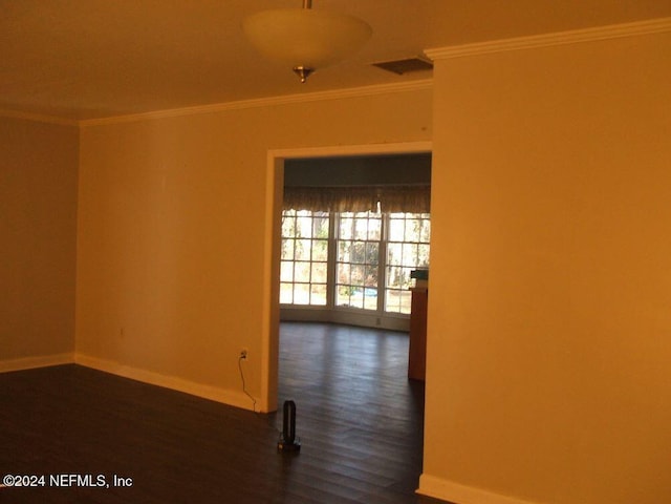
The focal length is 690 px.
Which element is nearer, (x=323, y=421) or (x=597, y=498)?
(x=597, y=498)

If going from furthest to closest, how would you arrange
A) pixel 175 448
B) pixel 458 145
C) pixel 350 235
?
pixel 350 235
pixel 175 448
pixel 458 145

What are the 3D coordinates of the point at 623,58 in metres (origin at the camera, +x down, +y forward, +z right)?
(-0.92, 3.27, 1.36)

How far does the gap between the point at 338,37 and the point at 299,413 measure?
4023 millimetres

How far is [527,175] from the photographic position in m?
3.53

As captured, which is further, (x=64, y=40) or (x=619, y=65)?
(x=64, y=40)

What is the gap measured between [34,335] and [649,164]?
5.78 meters

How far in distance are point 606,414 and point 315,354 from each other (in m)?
5.02

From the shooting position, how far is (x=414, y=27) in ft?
11.3

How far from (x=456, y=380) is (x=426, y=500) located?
0.68 metres

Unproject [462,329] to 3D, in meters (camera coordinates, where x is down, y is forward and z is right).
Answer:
(0.42, 3.74, 0.69)

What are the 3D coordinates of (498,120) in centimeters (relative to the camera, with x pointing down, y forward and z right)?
(-69, 362, 85)

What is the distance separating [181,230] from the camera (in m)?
6.08

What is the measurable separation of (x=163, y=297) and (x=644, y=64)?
4.45 metres

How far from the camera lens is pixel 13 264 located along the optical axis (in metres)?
6.59

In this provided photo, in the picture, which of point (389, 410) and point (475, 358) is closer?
point (475, 358)

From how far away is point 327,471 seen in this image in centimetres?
419

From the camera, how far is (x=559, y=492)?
11.3ft

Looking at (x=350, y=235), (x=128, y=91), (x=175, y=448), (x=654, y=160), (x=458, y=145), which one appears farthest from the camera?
(x=350, y=235)

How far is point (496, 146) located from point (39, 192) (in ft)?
16.0

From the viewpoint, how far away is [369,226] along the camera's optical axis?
34.7ft

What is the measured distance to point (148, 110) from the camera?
617 cm

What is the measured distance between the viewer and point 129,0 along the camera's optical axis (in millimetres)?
3150
